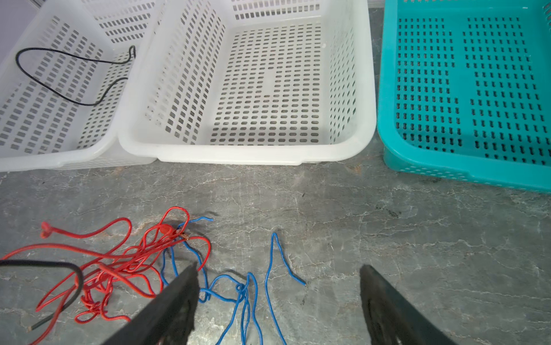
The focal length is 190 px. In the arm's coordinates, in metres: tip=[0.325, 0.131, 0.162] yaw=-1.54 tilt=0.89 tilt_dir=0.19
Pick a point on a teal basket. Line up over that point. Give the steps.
Teal basket: pixel (465, 86)
Going straight down, the gripper lands at: (299, 263)
Offset right in the image ≈ 0.240 m
Offset up in the image ≈ 0.208 m
Image right, in the arm's axes = (cos(yaw), sin(yaw)) = (cos(-1.54), sin(-1.54)) = (0.031, -1.000)
Image up, in the arm's axes = (-sin(yaw), cos(yaw)) = (1.000, 0.031)
Move = offset right * image right + offset up * image up = 0.240 * (0.031, -1.000) + 0.208 * (1.000, 0.031) = (0.215, -0.234) m
New position = tip + move = (0.325, 0.131) + (0.215, -0.234) = (0.540, -0.103) m
Distance to move = sqrt(0.215^2 + (-0.234)^2) = 0.318 m
Lined up already (within 0.02 m)? 0.318 >= 0.02, so no
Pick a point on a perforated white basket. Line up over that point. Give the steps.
Perforated white basket: pixel (255, 85)
Going straight down, the gripper lands at: (299, 263)
Offset right in the image ≈ -0.062 m
Offset up in the image ≈ 0.256 m
Image right, in the arm's axes = (cos(yaw), sin(yaw)) = (cos(-1.54), sin(-1.54)) = (0.031, -1.000)
Image up, in the arm's axes = (-sin(yaw), cos(yaw)) = (1.000, 0.031)
Move = offset right * image right + offset up * image up = -0.062 * (0.031, -1.000) + 0.256 * (1.000, 0.031) = (0.254, 0.070) m
New position = tip + move = (0.325, 0.131) + (0.254, 0.070) = (0.579, 0.201) m
Distance to move = sqrt(0.254^2 + 0.070^2) = 0.263 m
Lined up already (within 0.02 m)? 0.263 >= 0.02, so no
